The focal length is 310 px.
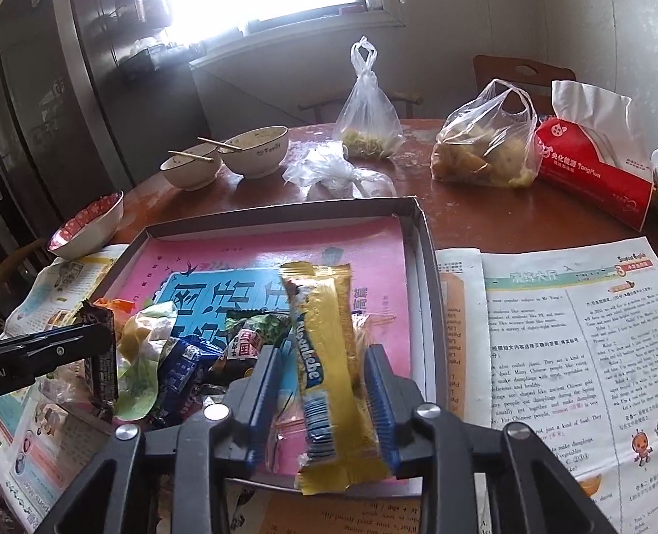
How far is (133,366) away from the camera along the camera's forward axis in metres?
0.15

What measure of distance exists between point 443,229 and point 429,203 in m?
0.05

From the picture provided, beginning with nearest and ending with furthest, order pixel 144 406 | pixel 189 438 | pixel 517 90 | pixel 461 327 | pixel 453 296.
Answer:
pixel 189 438
pixel 144 406
pixel 461 327
pixel 453 296
pixel 517 90

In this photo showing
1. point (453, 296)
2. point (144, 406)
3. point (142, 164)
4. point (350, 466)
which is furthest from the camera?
point (142, 164)

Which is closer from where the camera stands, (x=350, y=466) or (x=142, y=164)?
(x=350, y=466)

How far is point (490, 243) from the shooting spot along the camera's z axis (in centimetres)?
25.4

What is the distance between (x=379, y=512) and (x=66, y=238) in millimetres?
610

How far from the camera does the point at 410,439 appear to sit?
70mm

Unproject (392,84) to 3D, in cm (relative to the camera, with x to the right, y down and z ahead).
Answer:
(25.5, -73.3, 104.7)

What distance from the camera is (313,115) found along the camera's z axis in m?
1.19

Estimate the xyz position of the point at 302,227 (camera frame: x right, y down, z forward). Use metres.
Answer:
(-0.025, -0.038, 0.287)

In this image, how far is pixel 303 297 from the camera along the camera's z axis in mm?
144

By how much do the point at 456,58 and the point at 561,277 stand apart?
3.740 ft

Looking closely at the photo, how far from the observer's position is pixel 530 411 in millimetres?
139

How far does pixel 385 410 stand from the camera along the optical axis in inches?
3.21

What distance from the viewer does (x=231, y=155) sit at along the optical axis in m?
0.41

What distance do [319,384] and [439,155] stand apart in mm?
322

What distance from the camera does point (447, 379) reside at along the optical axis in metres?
0.13

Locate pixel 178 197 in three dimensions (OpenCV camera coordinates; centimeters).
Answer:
(-25.8, -12.1, 47.2)

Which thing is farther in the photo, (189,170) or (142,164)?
(142,164)

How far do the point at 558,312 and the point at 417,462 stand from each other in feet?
0.64

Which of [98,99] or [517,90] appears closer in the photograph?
[517,90]

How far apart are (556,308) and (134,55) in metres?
1.16
